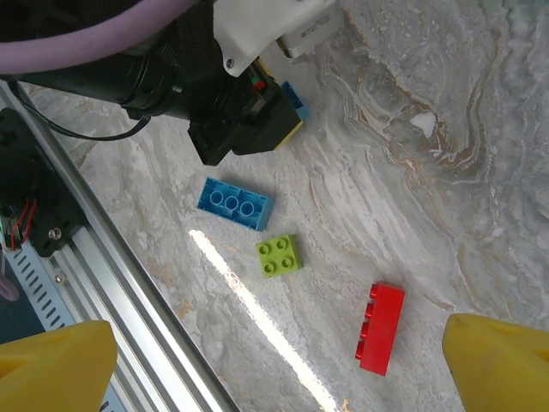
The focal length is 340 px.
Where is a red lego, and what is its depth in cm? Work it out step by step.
Location: (378, 332)
Opposite edges: (369, 370), (389, 285)
Size in the image = sqrt((389 - 369)**2 + (370 - 285)**2) = 87 px
Real size ~ 6.4 cm
Distance = focal length * real size / size in the image = 340 * 6.4 / 87 = 25.0 cm
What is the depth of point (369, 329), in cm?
24.9
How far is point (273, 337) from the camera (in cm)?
30.1
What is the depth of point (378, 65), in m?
0.300
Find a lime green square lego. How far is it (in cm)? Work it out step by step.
Location: (279, 257)
Opposite edges: (273, 239), (283, 274)
Size in the image = sqrt((283 - 273)**2 + (274 - 239)**2) = 36 px
Real size ~ 3.1 cm
Distance = focal length * real size / size in the image = 340 * 3.1 / 36 = 29.3 cm
